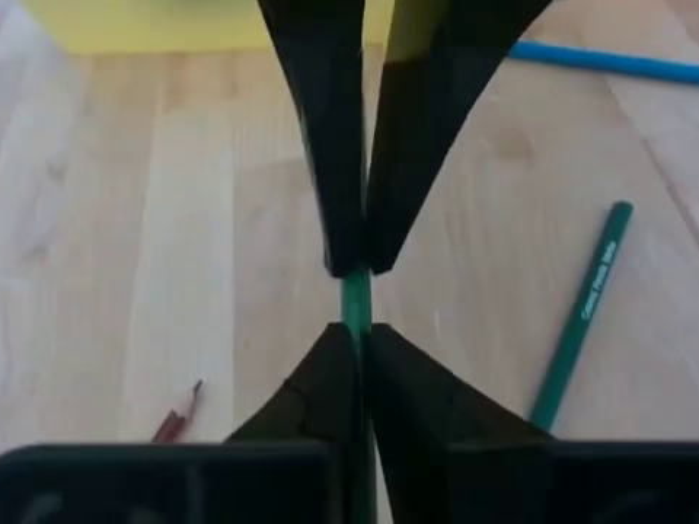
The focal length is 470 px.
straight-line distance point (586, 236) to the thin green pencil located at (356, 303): 13cm.
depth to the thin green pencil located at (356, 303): 11cm.
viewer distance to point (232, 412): 17cm.
